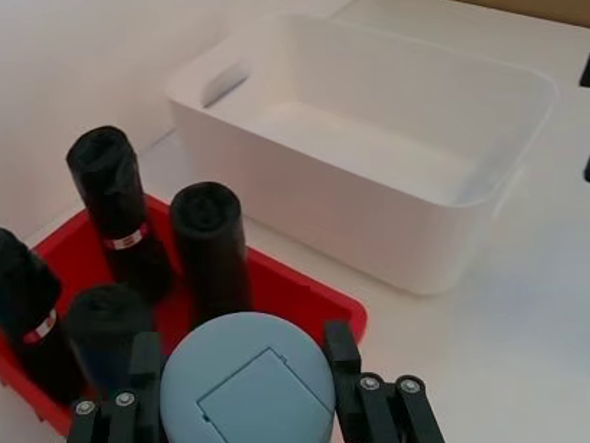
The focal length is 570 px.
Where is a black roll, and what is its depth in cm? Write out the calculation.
Position in the image: (207, 217)
Edges: (180, 256), (244, 245)
Size in pixels = sqrt((244 - 180)^2 + (256 - 245)^2) = 65 px
Physical size ≈ 3.7 cm
Distance from the camera = focal length * physical size / size in pixels = 570 * 3.7 / 65 = 32.4 cm
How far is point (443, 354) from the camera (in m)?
0.415
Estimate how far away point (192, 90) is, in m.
0.556
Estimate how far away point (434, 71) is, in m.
0.535
